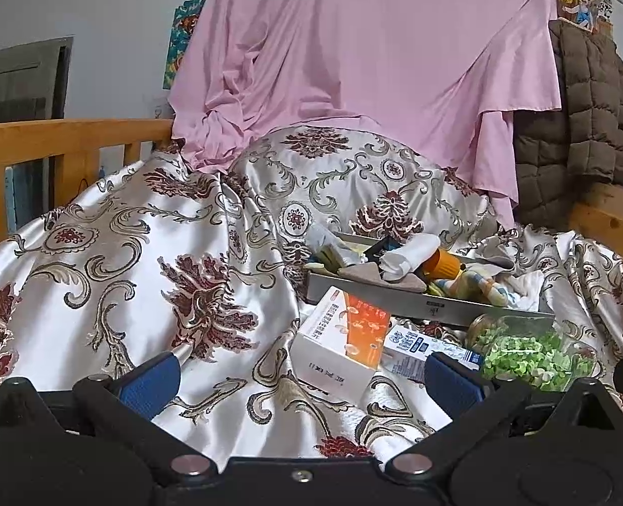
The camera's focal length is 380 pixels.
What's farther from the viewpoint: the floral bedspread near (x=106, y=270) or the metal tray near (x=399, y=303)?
The metal tray

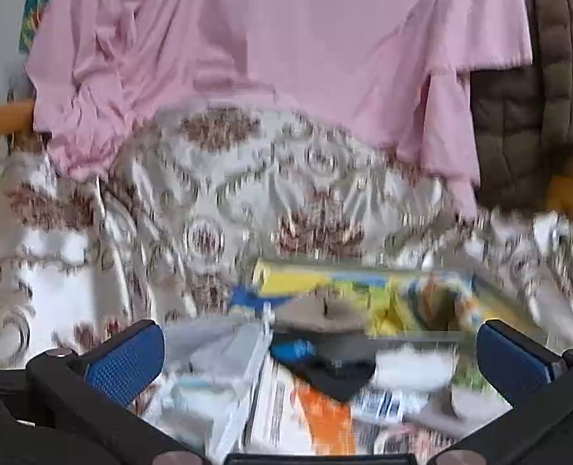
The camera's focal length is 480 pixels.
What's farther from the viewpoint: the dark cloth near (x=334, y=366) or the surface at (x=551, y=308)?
The surface at (x=551, y=308)

